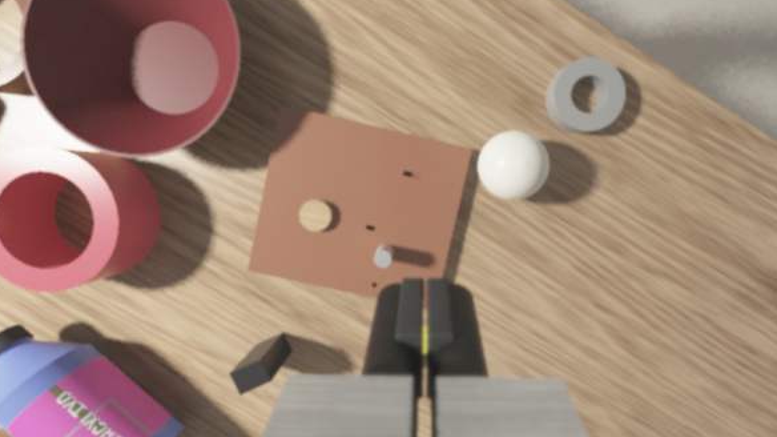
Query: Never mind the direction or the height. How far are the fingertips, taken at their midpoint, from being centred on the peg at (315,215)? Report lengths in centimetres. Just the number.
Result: 9
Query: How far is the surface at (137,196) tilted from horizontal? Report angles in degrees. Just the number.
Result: 90
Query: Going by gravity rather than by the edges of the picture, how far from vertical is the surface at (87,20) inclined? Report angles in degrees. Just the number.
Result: 39
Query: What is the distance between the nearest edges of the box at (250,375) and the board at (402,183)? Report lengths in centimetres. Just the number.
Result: 5
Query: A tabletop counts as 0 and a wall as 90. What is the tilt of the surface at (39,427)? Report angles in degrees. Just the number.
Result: 10
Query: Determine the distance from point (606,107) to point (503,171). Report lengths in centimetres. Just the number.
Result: 11
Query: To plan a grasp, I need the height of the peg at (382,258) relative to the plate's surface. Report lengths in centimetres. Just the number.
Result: 3
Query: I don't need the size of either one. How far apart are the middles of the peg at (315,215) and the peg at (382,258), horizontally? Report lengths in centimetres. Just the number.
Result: 7
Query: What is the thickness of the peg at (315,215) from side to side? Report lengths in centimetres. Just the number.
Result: 3
